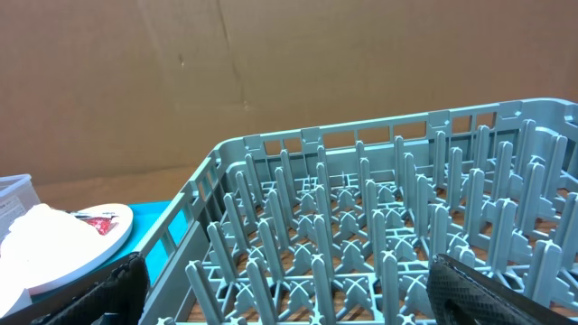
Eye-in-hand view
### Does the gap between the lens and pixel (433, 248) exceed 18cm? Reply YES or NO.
YES

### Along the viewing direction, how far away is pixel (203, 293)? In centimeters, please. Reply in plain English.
From the lens, pixel (203, 293) is about 25.2cm away.

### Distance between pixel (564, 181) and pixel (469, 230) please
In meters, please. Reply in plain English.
The actual distance between pixel (564, 181) and pixel (469, 230) is close to 0.156m.

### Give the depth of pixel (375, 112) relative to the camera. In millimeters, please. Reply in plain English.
Pixel (375, 112) is at a depth of 583mm.

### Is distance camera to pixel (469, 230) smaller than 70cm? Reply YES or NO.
YES

